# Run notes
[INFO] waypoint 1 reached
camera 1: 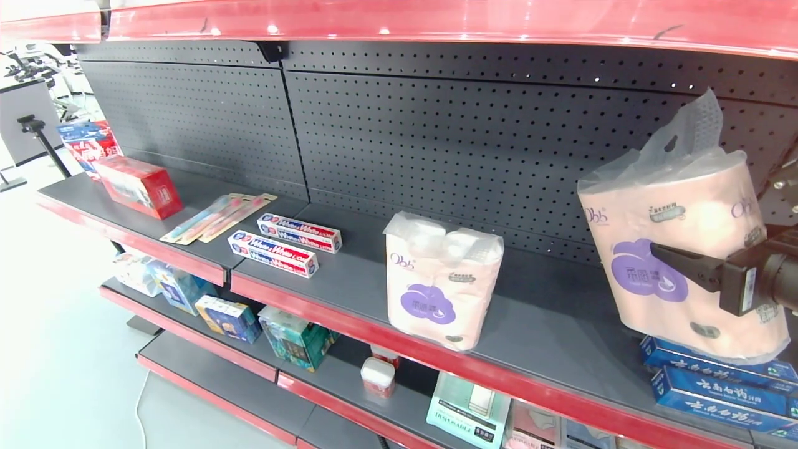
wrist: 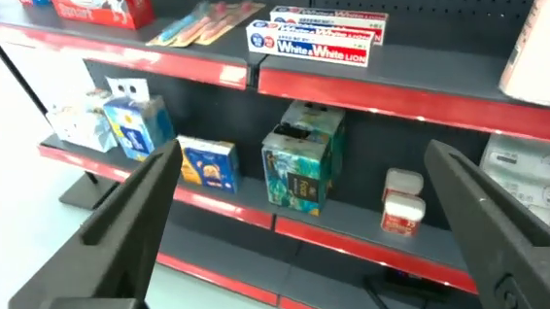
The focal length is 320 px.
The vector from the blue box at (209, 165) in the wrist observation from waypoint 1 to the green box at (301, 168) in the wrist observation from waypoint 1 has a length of 23.7 cm.
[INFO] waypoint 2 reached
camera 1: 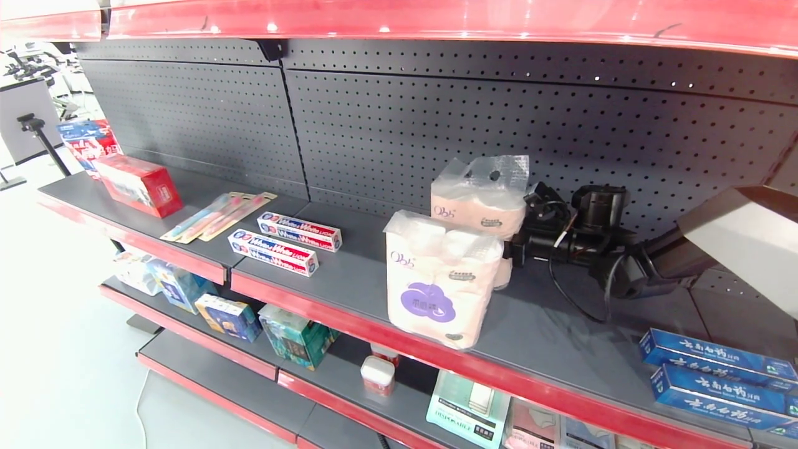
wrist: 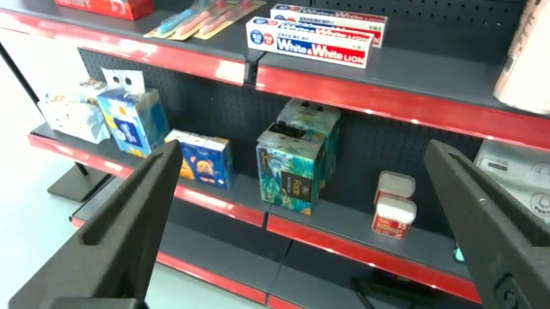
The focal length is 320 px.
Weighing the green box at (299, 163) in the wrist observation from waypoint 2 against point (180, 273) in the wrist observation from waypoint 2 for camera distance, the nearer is the green box at (299, 163) in the wrist observation from waypoint 2.
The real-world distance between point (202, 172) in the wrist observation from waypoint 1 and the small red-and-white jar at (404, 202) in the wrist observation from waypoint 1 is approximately 47.8 cm.
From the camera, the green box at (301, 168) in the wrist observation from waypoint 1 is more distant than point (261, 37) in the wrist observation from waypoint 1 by 13.5 cm.
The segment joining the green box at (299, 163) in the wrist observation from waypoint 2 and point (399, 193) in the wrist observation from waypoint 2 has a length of 25.5 cm.
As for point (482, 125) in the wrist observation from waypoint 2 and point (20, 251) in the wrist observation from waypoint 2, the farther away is point (20, 251) in the wrist observation from waypoint 2.
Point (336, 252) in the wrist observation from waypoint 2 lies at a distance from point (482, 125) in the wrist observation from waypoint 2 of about 41.8 cm.
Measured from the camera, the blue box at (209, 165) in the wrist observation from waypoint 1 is 77.3 cm away.
